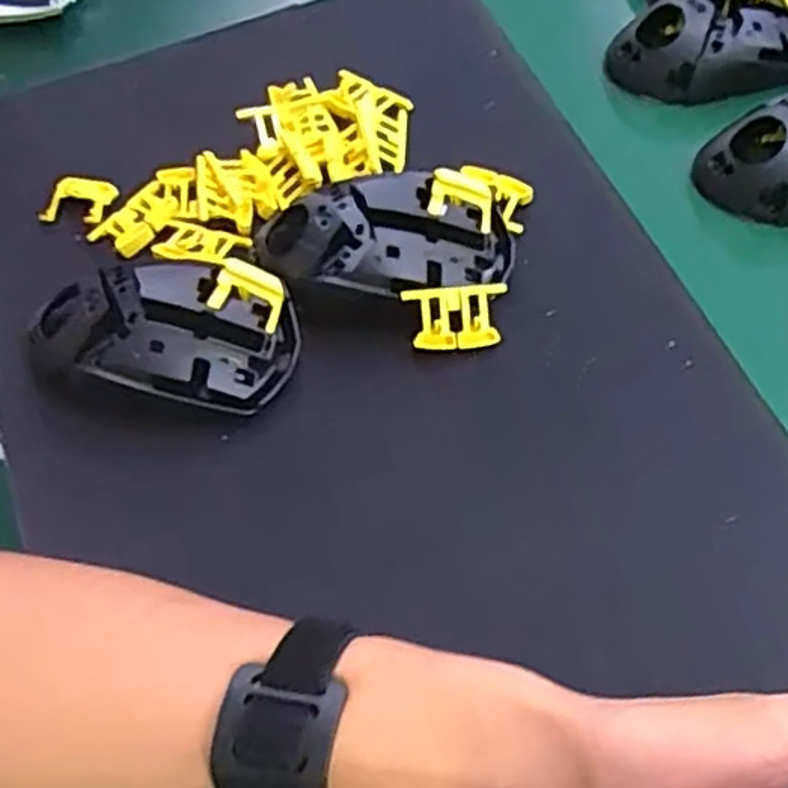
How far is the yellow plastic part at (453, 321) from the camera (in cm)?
37.7
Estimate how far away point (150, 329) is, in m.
0.355
